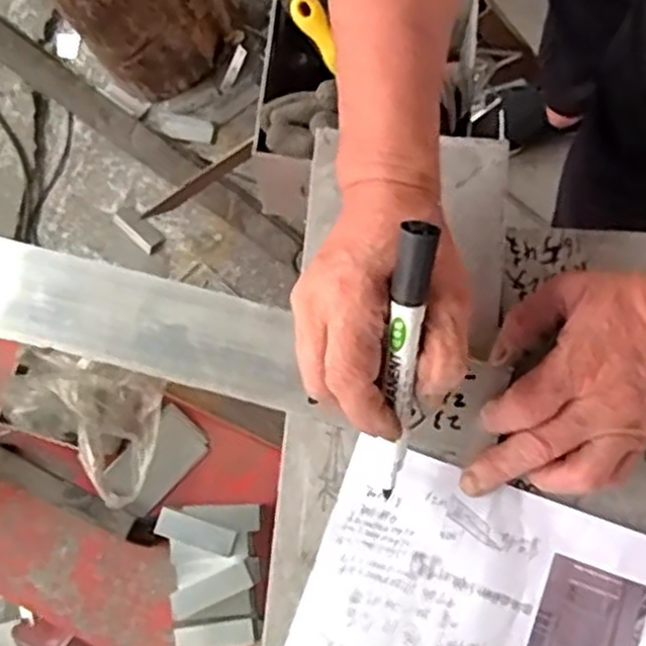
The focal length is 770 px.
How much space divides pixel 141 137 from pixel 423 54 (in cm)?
89.8

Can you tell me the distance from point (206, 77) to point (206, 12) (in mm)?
124

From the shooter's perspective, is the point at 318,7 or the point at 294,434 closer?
the point at 294,434

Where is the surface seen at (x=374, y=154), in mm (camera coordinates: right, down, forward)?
(26, -84, 390)

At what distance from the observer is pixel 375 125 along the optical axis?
1.269 feet

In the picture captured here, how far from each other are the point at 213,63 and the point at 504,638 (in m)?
1.052

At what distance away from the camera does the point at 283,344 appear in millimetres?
455

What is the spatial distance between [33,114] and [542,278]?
1.033 meters

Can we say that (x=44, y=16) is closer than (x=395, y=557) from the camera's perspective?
No

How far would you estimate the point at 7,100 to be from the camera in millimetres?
1255

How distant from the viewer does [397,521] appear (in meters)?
0.431

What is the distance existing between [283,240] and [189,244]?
14.2 centimetres

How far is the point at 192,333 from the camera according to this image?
0.462 m

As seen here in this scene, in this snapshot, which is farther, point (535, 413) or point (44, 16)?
point (44, 16)

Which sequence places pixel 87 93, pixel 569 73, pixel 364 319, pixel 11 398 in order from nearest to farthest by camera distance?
pixel 364 319 → pixel 11 398 → pixel 569 73 → pixel 87 93

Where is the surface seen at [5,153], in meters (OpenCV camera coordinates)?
(-0.489, -0.261, 1.219)

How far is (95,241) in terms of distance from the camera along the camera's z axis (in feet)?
3.976

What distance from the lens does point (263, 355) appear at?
455 millimetres

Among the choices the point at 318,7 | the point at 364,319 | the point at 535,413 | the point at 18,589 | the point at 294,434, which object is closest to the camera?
the point at 364,319

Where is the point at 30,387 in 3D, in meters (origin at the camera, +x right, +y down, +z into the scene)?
(-0.252, 0.057, 0.673)

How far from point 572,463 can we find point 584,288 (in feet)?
0.310

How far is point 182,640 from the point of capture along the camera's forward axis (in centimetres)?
71.7

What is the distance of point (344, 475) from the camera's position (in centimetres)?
43.8
